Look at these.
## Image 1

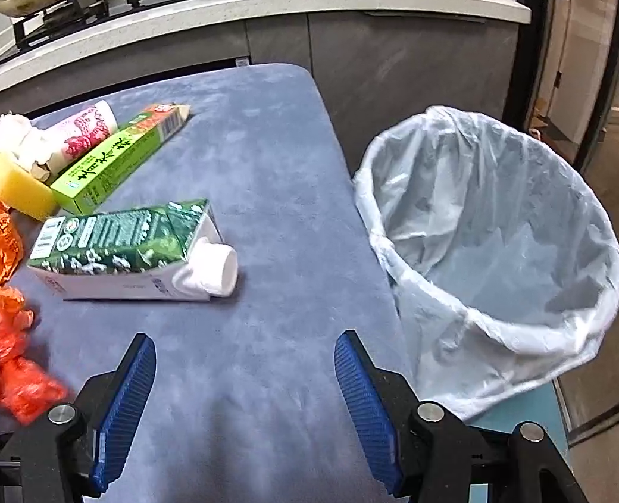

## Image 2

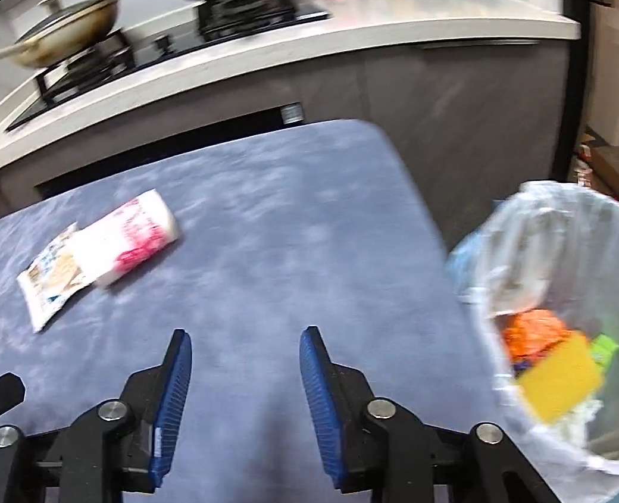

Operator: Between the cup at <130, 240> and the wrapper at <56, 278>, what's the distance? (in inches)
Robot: I'd say 4 inches.
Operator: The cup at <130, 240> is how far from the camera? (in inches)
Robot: Roughly 11 inches from the viewpoint.
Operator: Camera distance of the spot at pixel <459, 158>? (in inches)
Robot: It's roughly 30 inches from the lens.
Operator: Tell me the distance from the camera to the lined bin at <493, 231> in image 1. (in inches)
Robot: Maybe 16 inches.
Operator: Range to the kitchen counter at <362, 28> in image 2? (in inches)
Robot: Depth: 21 inches.
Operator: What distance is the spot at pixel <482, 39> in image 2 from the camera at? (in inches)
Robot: Roughly 22 inches from the viewpoint.
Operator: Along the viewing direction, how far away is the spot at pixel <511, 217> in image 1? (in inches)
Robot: The spot at pixel <511, 217> in image 1 sits about 15 inches away.
